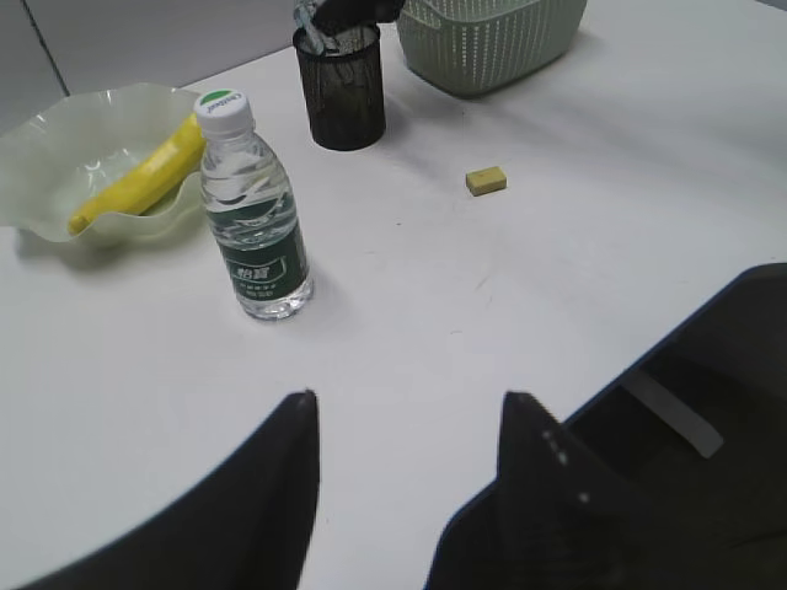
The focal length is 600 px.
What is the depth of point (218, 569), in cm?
6.4
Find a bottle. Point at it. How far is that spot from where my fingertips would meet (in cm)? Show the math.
Where the fingertips would meet: at (405, 430), depth ≈ 12.0 cm
Bottle: at (247, 191), depth ≈ 36.9 cm
Ahead = object depth − fingertip depth = 36.9 − 12.0 = 24.9 cm
Right of the fingertips ≈ -9.1 cm
Down from the fingertips ≈ -8.1 cm
Distance = √(ahead² + right² + down²) = √(24.9² + (-9.1)² + (-8.1)²) = 27.7 cm
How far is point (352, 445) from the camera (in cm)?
38.2
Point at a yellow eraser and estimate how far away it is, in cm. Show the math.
Position in the image: (485, 181)
Edges: (468, 186), (505, 176)
Size in pixels = √((505 − 468)² + (186 − 176)²) = 38 px
Actual size ≈ 3.4 cm
Distance from the camera = focal length × actual size ÷ size in pixels = 600 × 3.4 ÷ 38 = 53.7 cm
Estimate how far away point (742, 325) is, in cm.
105.8
